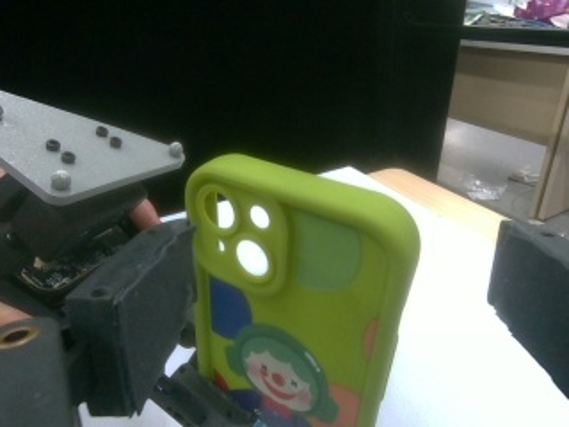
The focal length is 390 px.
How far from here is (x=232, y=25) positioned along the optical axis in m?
1.076

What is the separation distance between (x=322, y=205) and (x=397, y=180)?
0.539 m

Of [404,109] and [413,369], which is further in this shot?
[404,109]

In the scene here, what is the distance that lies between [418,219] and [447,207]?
8.3cm

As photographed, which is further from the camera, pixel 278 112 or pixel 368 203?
pixel 278 112

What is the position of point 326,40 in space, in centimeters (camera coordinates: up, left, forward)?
(58.3, -14.2, 129.0)

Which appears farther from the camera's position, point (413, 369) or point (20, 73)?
point (20, 73)

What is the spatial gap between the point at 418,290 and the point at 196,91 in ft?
2.908

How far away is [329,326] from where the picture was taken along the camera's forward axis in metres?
0.117

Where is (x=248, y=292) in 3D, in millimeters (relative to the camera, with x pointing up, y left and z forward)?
(-26, 12, 130)

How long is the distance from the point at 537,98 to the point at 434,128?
1.679ft

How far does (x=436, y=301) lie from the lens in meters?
0.343

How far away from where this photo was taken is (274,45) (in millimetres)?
1181

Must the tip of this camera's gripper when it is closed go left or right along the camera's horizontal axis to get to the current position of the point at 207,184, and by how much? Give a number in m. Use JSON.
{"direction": "left", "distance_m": 0.039}

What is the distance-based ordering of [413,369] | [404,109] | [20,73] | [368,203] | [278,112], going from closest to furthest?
[368,203] → [413,369] → [20,73] → [278,112] → [404,109]

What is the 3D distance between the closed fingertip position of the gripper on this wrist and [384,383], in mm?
50

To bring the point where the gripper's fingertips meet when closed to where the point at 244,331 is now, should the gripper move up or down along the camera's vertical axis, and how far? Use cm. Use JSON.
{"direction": "down", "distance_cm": 3.6}

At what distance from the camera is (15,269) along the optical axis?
15.2cm

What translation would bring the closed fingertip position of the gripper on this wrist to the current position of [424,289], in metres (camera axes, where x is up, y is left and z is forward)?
(-0.065, -0.117, 0.247)

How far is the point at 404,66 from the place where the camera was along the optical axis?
141.2 cm

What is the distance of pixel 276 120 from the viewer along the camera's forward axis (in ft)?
4.181

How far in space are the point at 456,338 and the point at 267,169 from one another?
0.874ft

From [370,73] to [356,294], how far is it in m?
1.489

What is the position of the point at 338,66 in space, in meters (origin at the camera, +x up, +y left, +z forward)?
(0.521, -0.194, 1.361)

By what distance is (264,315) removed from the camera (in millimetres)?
131

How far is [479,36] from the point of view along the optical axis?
1139mm

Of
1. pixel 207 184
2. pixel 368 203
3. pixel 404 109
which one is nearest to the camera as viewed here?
pixel 368 203
